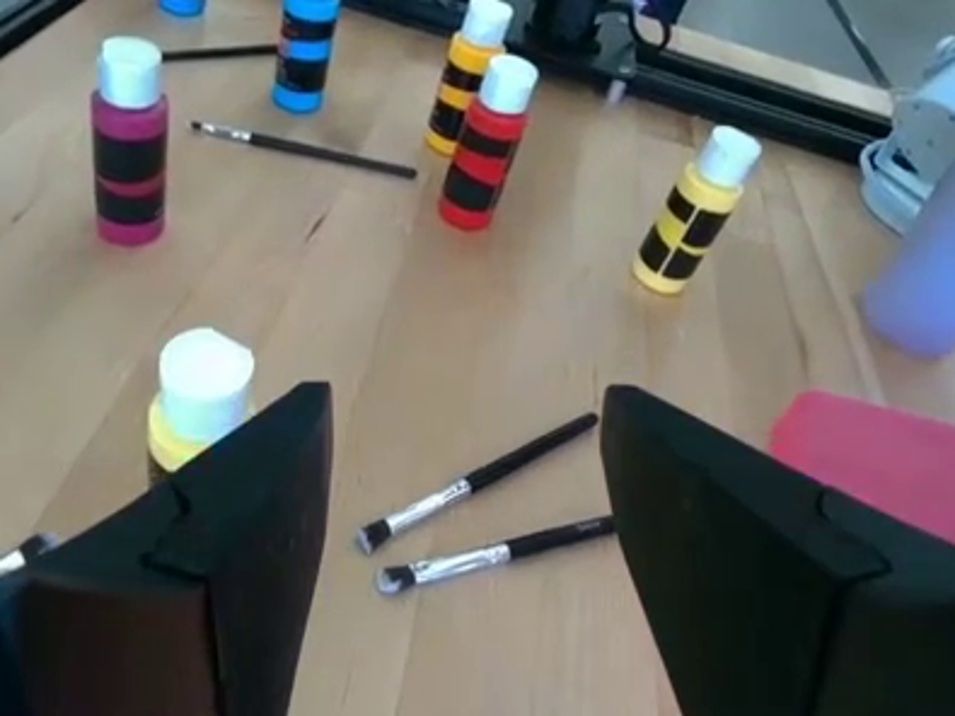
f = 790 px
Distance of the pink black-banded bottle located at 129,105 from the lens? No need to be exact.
35 cm
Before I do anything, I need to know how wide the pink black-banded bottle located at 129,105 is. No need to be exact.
3 cm
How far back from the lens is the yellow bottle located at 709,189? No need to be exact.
42 cm
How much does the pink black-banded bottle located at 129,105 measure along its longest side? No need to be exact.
10 cm
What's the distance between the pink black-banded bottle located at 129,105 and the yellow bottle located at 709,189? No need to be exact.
29 cm
